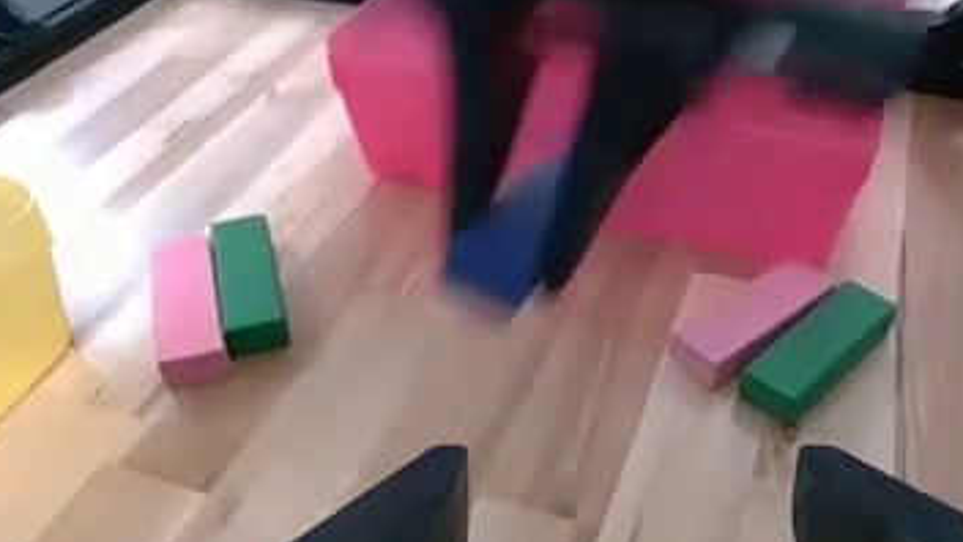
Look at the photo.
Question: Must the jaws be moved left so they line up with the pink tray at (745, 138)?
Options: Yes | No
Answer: No

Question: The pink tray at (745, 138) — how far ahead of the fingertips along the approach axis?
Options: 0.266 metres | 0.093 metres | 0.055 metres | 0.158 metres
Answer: 0.266 metres

